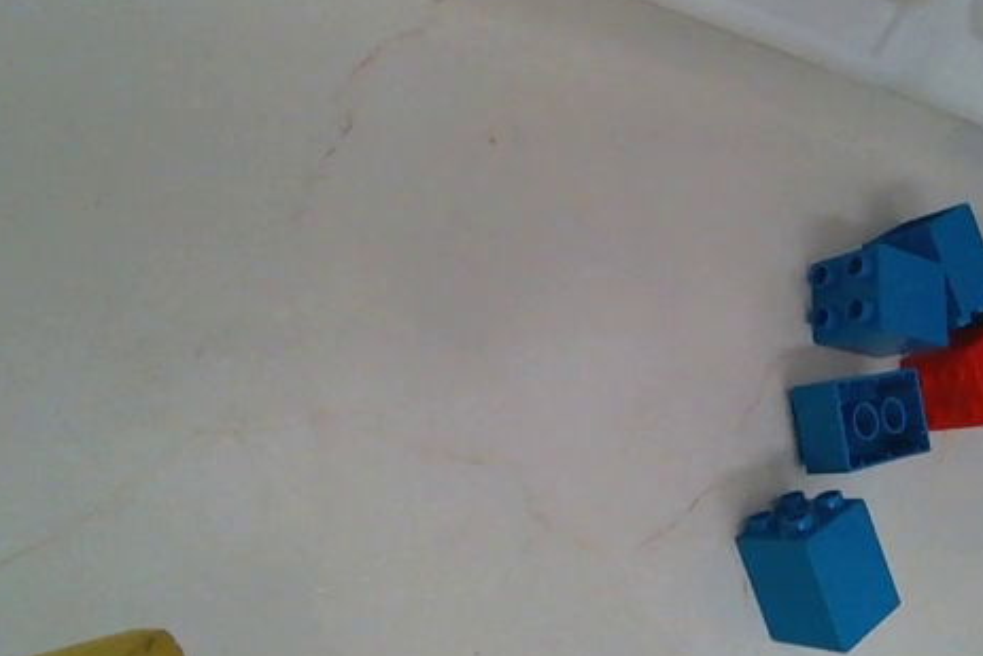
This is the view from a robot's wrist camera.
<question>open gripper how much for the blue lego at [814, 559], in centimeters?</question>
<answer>4.3 cm</answer>
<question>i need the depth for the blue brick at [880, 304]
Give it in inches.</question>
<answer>11.3 in</answer>
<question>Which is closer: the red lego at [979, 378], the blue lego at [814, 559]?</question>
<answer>the blue lego</answer>
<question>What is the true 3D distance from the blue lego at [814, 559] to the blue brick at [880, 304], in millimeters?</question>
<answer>92 mm</answer>
